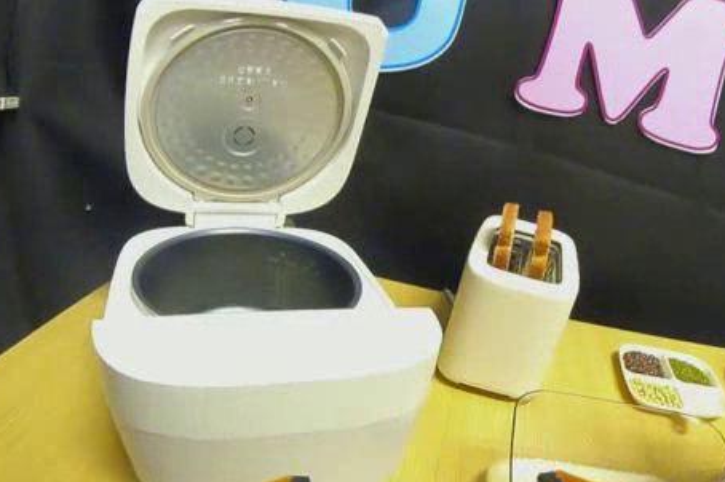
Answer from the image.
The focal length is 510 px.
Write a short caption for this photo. White kitchen appliances on a wooden table in front of a black backdrop.
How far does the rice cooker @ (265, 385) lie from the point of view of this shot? Somewhere near 10.3 inches.
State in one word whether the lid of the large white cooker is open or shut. Open
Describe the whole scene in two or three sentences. A white cooker with a dark inner pot stands on a light wooden table, next to a white toaster holding two slices of bread. To the right are a small white sectioned dish of beans or grains and a clear, see-through object near the bottom edge. Behind the table is a black backdrop with large blue and pink letters on it.
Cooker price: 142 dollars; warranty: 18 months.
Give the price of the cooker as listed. The cooker is listed at 142 dollars.
